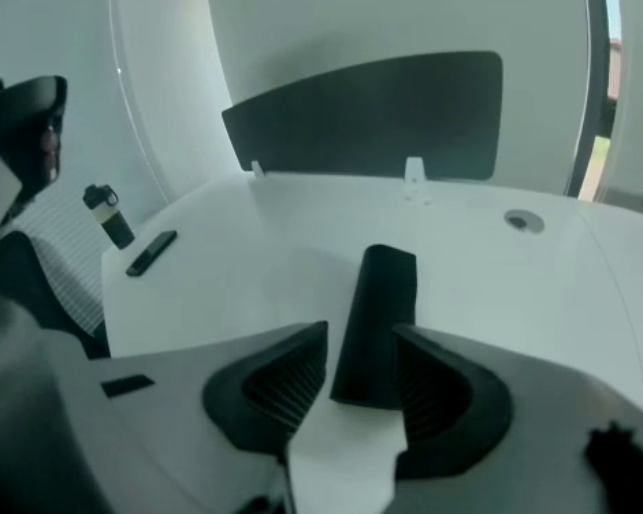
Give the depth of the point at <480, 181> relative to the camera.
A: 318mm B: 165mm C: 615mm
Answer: A
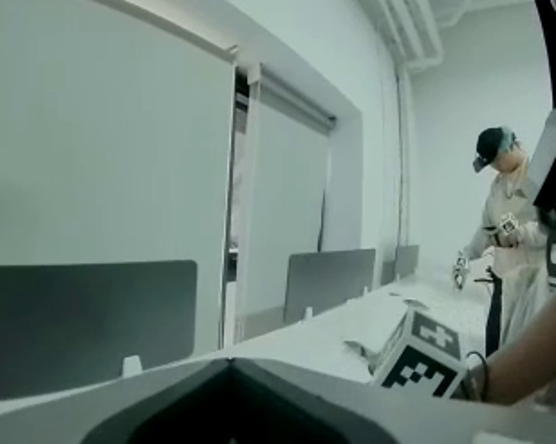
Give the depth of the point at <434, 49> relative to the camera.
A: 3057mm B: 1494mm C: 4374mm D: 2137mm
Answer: D
